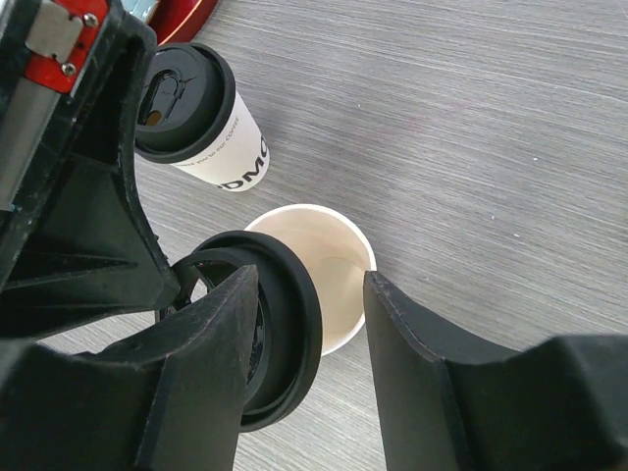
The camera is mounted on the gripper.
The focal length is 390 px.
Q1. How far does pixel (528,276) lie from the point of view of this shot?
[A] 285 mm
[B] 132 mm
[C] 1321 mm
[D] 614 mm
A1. A

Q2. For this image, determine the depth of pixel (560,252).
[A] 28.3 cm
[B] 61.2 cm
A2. A

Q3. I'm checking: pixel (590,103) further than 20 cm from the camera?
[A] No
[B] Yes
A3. B

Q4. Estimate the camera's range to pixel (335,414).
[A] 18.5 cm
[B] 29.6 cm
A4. B

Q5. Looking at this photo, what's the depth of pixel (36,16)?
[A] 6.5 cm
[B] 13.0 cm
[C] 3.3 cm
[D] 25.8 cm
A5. A

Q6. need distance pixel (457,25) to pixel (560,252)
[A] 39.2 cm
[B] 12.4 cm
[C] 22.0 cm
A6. C

